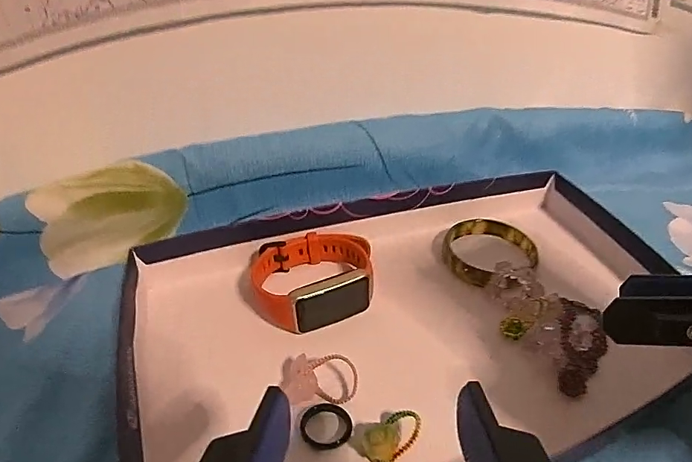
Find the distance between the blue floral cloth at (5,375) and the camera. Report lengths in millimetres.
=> 192
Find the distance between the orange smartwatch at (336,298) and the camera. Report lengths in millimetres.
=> 228
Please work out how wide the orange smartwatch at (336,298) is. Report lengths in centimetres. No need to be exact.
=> 6
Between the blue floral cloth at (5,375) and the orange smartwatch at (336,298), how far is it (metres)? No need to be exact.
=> 0.20
